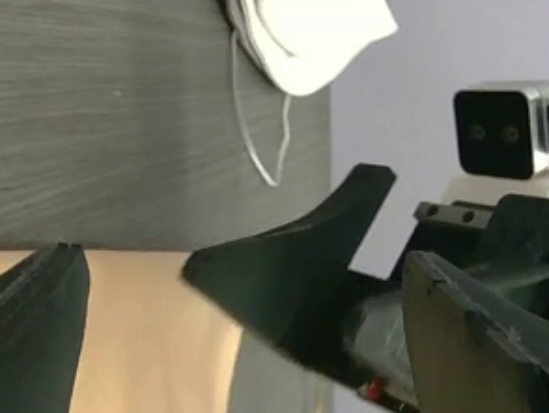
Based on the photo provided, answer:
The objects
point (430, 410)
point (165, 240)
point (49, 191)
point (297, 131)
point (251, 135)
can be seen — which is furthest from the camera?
point (297, 131)

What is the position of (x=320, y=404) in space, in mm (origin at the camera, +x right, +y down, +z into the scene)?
(41, 179, 675)

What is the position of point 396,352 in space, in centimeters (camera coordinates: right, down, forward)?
(3.4, 4.1, 21.0)

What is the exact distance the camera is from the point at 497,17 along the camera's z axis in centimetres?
68.4

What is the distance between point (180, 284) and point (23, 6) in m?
0.169

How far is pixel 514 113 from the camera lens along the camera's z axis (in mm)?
311

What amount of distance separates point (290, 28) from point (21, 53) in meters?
0.269

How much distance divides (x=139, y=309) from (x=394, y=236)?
450 millimetres

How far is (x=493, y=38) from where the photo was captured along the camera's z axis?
2.255 feet

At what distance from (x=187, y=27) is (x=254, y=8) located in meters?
0.075

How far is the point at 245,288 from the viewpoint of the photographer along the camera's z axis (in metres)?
0.295

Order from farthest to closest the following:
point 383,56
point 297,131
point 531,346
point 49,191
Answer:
point 383,56, point 297,131, point 49,191, point 531,346

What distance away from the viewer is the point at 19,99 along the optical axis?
234 millimetres

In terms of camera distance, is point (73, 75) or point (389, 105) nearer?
point (73, 75)

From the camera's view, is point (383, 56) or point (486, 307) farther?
point (383, 56)

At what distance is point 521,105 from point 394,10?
0.424 m

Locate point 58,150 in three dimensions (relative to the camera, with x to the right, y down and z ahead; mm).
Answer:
(-76, -20, 257)

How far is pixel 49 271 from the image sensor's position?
0.413 ft

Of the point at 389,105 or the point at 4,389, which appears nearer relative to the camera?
the point at 4,389

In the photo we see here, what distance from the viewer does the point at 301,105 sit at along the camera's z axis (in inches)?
23.21

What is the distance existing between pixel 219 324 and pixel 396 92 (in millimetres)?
386

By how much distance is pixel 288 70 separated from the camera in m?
0.504

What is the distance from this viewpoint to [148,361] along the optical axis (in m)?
0.331
